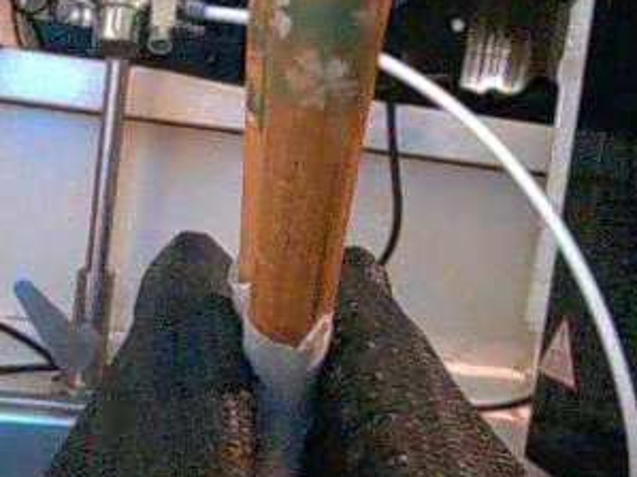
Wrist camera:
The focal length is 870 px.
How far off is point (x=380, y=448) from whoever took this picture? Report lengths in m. 0.069
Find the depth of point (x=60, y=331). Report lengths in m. 0.531
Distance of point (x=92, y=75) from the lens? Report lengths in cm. 58.2
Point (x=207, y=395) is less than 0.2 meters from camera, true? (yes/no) Yes.
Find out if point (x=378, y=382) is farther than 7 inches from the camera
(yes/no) No.
